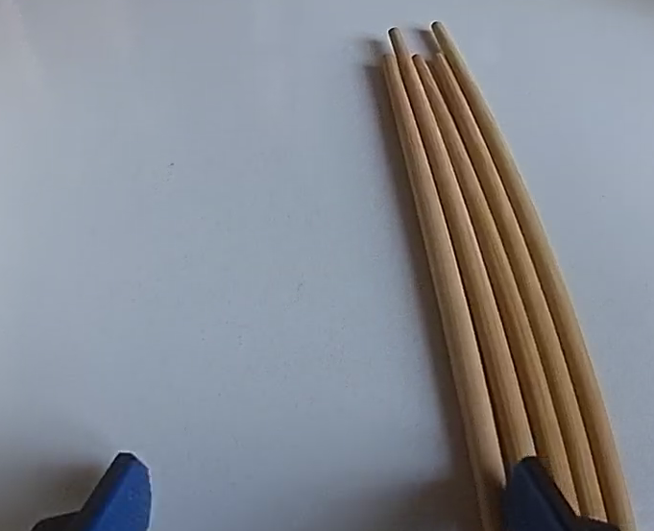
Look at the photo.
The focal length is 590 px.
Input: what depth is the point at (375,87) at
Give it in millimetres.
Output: 185
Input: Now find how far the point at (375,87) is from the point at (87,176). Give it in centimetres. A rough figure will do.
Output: 9
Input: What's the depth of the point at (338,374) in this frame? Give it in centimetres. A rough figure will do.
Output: 14
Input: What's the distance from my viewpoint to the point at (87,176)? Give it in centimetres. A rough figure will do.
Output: 16
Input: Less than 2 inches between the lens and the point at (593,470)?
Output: No
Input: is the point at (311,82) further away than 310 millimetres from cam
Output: No
